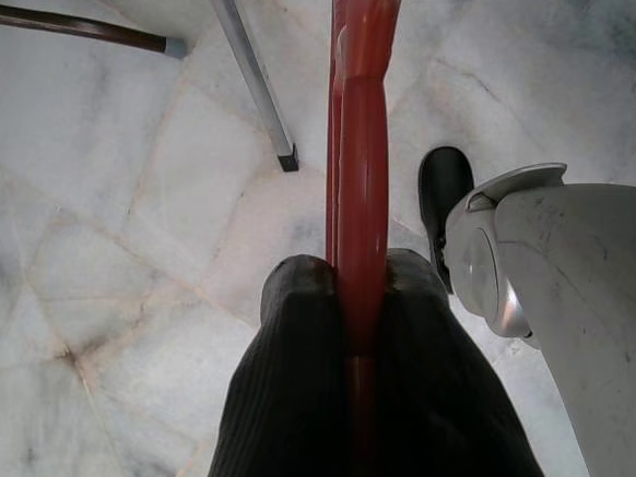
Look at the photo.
The camera is separated from the surface at 191,315 by 0.69 meters.
Along the camera's viewing axis, the surface at 554,230 is 0.19 meters out.
The depth of the surface at 213,72 is 0.62 meters.
The surface at 461,88 sits 0.58 meters from the camera.
The actual distance between the surface at 461,88 and the surface at 119,397 is close to 0.71 meters.
Measured from the camera, the surface at 156,331 is 0.71 meters away.
The surface at 119,397 sits 0.73 meters from the camera.
The estimated depth of the surface at 482,7 from the camera is 0.56 meters.
